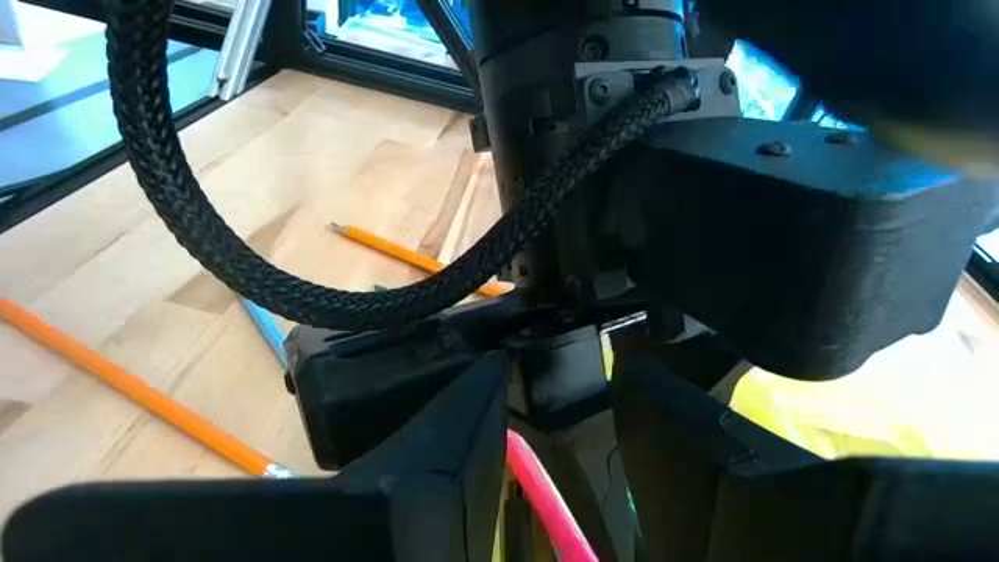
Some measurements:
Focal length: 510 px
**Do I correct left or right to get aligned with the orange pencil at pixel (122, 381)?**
My answer: left.

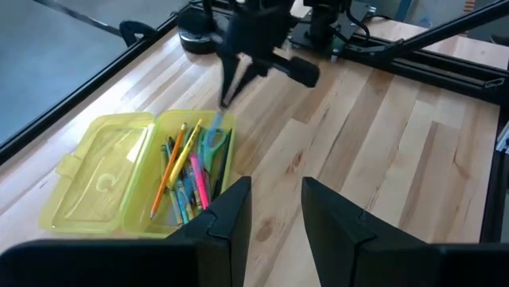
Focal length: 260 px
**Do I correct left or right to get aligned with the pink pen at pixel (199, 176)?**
My answer: left.

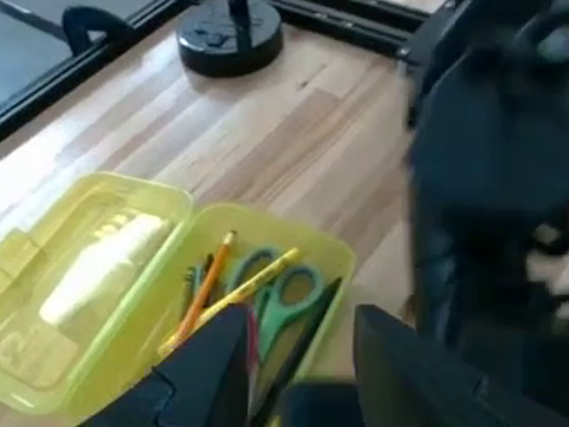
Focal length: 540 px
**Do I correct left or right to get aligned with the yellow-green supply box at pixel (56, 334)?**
My answer: left.

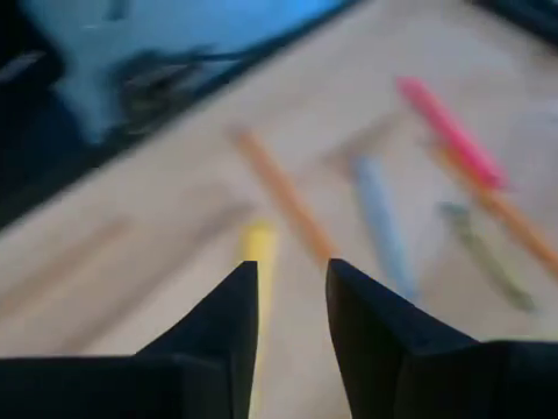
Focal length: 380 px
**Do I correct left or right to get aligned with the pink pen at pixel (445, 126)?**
My answer: right.

